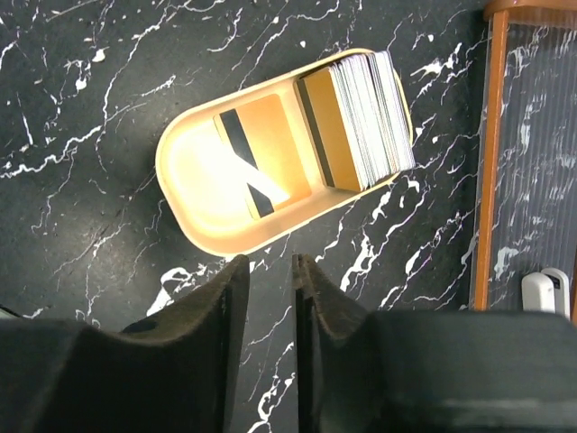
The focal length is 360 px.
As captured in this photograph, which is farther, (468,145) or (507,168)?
(507,168)

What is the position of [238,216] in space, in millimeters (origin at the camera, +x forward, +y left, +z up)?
(283, 40, 2)

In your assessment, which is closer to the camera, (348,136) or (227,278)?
(227,278)

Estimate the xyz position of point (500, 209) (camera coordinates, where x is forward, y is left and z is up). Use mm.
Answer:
(386, -232, 11)

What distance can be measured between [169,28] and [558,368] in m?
0.28

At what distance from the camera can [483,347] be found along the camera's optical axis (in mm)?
32

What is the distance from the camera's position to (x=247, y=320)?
0.30 m

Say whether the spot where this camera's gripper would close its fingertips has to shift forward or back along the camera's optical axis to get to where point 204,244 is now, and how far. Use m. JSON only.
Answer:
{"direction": "forward", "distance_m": 0.116}

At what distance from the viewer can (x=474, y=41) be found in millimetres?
335

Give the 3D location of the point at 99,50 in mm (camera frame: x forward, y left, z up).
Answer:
(230, 124, 111)

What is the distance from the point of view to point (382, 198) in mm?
330

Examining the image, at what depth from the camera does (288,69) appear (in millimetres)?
277

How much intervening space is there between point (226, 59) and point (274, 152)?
7.6 cm

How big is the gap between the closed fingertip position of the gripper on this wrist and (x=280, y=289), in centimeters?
16.6

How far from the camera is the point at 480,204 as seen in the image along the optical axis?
0.35 m

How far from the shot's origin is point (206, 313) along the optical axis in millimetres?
94

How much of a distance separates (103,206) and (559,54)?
0.47 meters

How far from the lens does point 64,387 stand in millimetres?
39

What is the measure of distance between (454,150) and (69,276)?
0.35m

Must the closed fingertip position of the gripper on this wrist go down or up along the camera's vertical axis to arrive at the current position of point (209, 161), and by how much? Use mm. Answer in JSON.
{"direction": "up", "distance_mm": 61}

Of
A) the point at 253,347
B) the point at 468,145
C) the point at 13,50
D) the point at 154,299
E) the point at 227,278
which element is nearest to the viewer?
the point at 227,278

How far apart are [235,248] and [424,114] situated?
214 millimetres

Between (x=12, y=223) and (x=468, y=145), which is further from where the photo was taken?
(x=468, y=145)

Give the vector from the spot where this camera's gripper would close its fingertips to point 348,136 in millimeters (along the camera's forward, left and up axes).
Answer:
(92, -48, 73)

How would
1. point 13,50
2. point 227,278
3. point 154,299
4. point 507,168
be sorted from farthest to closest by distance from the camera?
point 507,168 → point 154,299 → point 13,50 → point 227,278

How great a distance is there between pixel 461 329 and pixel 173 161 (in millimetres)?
249

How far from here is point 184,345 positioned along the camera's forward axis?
0.07 m
